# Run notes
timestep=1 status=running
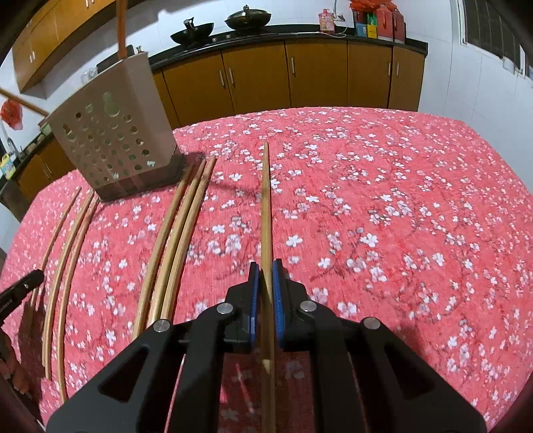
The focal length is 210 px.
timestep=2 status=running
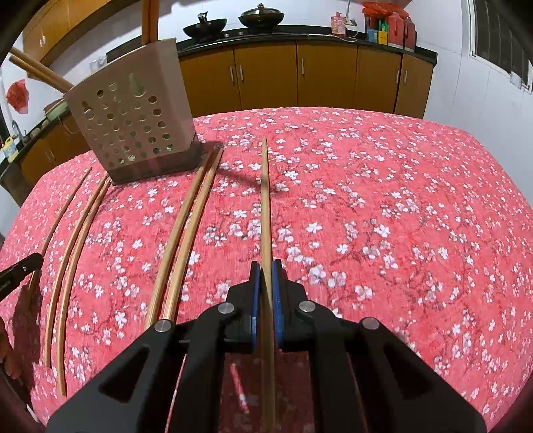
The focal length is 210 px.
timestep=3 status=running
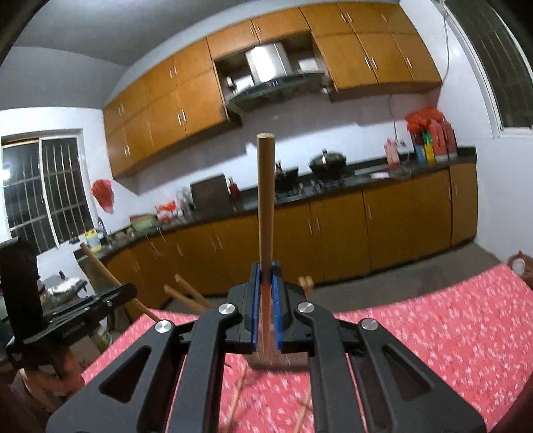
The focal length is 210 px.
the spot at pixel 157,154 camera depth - 182 centimeters
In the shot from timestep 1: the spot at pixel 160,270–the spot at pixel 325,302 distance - 12 centimeters
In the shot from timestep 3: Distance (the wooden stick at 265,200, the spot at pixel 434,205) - 167 centimeters
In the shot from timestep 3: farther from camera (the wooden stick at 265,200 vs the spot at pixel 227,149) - the spot at pixel 227,149
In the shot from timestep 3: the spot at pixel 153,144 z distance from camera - 172 centimeters
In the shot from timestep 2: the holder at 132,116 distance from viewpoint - 15 centimeters
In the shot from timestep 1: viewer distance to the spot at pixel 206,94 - 108 centimeters
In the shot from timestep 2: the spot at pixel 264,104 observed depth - 120 centimeters
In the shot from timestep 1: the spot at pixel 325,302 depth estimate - 11 centimeters
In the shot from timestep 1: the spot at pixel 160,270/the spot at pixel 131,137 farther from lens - the spot at pixel 131,137
